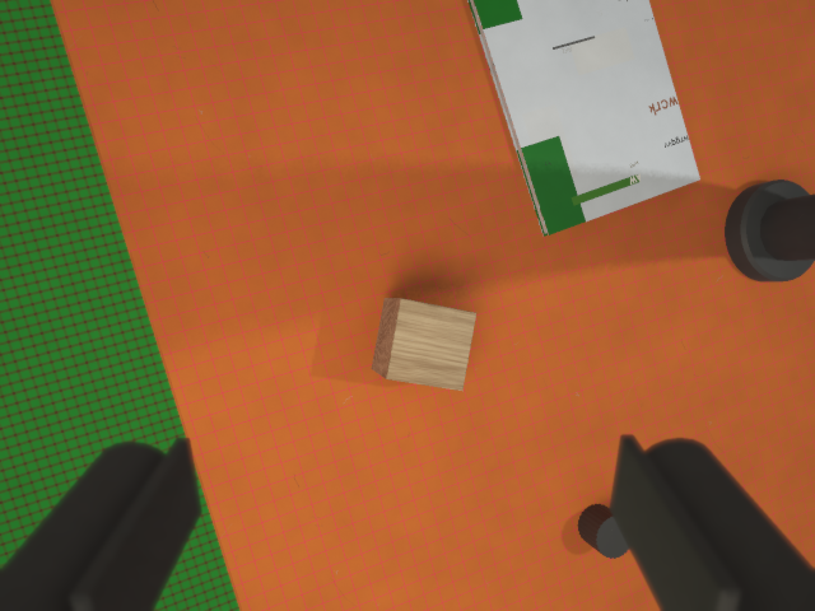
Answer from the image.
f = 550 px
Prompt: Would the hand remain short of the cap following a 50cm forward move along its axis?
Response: No

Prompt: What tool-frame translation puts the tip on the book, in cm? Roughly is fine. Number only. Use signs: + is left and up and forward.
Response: [-15, 6, 40]

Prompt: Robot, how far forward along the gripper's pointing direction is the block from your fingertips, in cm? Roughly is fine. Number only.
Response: 26

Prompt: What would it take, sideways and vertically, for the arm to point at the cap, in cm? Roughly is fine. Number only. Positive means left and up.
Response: [-15, -26]

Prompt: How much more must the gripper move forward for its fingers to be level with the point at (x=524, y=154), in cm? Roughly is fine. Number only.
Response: 37

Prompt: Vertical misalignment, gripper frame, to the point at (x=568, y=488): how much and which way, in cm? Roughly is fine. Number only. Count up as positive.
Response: -24

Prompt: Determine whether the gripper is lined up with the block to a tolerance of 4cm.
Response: No

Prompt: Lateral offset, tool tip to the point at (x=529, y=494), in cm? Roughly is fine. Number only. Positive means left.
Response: -10

